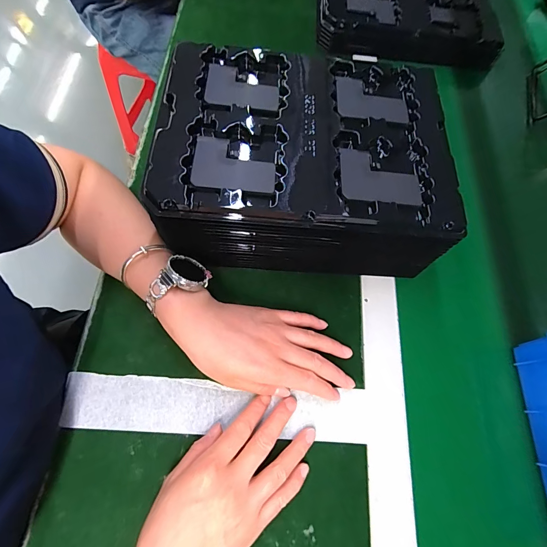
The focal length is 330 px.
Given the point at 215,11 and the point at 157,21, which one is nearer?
the point at 215,11

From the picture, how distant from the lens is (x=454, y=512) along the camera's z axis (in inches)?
14.29

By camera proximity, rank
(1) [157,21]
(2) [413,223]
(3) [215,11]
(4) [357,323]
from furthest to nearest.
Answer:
1. (1) [157,21]
2. (3) [215,11]
3. (4) [357,323]
4. (2) [413,223]

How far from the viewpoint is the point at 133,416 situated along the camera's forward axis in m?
0.318

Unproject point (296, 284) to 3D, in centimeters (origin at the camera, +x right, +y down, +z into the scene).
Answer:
(2.7, 1.2, 38.2)

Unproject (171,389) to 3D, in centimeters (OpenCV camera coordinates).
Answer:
(-10.2, 11.6, 32.9)

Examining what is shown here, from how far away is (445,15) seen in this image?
0.536 m

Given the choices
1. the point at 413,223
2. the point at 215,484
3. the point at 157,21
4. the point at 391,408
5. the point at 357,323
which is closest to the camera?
the point at 215,484

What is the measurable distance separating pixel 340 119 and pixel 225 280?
0.688 feet

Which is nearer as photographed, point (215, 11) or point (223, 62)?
point (223, 62)

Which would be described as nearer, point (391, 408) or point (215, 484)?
point (215, 484)

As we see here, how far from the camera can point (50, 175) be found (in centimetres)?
29.3

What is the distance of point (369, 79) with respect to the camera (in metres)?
0.365

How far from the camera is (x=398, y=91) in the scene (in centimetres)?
36.2

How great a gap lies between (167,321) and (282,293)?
132 mm

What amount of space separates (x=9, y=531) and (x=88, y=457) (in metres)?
0.066

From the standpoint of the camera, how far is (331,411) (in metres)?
0.331

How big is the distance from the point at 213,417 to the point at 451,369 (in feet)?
0.924

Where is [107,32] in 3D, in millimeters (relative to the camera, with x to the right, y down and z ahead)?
(-405, -589, 803)

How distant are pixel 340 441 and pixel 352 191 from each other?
24.0cm

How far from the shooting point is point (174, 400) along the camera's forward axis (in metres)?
0.326

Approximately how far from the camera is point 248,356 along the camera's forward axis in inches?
11.76

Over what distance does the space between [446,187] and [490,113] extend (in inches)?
14.73
